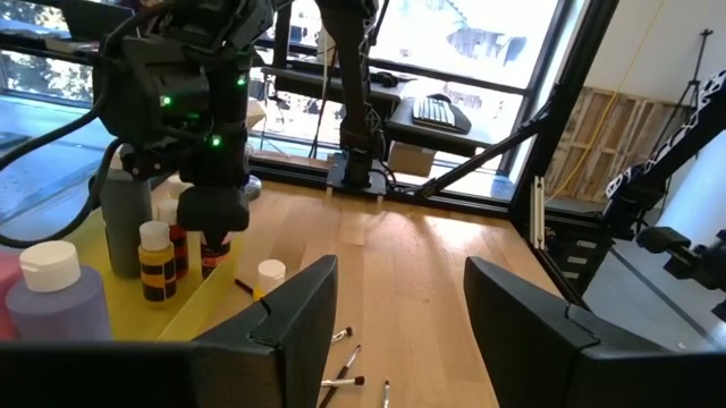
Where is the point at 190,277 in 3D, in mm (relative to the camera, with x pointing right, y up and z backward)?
(-226, -89, -467)

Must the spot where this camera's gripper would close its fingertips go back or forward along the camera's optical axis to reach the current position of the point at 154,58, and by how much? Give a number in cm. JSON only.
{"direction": "forward", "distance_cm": 16.0}

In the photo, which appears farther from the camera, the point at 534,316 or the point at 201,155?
the point at 201,155

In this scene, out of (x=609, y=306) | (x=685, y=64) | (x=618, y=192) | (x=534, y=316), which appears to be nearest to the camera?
(x=534, y=316)

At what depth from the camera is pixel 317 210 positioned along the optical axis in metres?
0.699

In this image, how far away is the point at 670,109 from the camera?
10.380 ft

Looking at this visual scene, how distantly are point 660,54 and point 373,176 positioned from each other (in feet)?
11.319

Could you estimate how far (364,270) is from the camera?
1.825 ft

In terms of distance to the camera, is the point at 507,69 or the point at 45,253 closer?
the point at 45,253

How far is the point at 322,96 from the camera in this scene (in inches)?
45.61

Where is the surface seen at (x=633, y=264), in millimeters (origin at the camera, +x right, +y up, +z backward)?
(1908, -407, -2595)

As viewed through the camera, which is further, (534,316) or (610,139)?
(610,139)

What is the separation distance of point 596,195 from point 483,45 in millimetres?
1782

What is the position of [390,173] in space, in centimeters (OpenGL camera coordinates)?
(5.4, 7.5, -82.1)

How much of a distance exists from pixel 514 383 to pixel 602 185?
4052 millimetres

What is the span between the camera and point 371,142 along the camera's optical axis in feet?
2.370

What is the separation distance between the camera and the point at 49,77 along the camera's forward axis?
295.0 cm

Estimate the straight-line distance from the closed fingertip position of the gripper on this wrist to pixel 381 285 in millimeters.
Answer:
434

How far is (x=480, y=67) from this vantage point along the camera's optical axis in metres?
3.307

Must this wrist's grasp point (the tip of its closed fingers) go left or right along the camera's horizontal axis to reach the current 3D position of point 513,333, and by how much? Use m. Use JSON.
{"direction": "right", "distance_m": 0.021}

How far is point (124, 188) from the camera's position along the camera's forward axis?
1.300 feet

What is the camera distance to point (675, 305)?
2.203 metres

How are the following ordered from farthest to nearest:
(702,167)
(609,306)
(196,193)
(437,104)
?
(702,167)
(609,306)
(437,104)
(196,193)

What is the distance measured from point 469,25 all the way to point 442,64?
375 millimetres

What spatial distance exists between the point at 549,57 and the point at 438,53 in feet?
3.267

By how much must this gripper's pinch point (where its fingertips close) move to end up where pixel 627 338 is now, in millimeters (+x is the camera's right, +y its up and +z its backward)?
(34, -3, 48)

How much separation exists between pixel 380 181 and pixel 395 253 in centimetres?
23.0
